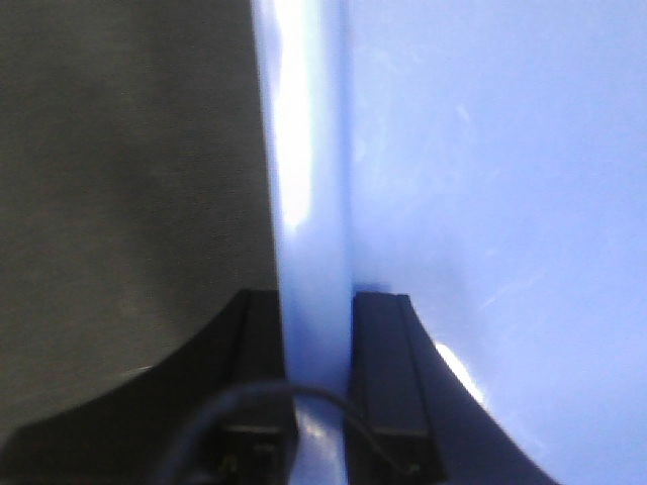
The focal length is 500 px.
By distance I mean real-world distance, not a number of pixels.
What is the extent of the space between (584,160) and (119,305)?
0.245 metres

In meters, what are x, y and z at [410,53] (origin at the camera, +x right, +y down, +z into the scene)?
(0.025, -0.043, 0.128)

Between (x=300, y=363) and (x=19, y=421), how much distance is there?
26.1 cm

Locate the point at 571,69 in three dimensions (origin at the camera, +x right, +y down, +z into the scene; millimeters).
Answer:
(66, -39, 128)

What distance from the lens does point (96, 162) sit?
286mm

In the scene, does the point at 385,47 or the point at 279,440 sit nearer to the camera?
the point at 279,440

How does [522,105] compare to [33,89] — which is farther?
[33,89]

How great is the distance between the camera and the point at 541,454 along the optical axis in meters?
0.151

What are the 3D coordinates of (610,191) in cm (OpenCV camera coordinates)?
(8.0, -0.8, 13.5)

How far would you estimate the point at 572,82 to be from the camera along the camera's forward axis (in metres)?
0.129

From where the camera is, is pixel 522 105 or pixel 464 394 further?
pixel 522 105

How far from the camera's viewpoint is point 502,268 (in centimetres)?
13.9

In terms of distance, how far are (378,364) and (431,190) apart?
0.207 feet

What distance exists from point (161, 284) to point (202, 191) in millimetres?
58

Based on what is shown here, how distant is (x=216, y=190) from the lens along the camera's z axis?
288 millimetres

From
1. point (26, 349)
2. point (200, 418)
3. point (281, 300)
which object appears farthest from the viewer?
point (26, 349)

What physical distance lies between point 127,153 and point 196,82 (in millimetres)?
57

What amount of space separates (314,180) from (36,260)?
0.239m

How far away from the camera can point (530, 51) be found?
128 mm

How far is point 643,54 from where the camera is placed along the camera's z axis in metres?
0.121

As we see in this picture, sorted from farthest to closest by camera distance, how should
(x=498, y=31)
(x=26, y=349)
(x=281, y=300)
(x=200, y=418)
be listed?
1. (x=26, y=349)
2. (x=498, y=31)
3. (x=281, y=300)
4. (x=200, y=418)

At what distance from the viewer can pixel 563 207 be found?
13.6cm

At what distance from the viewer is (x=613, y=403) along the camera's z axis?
0.148 metres
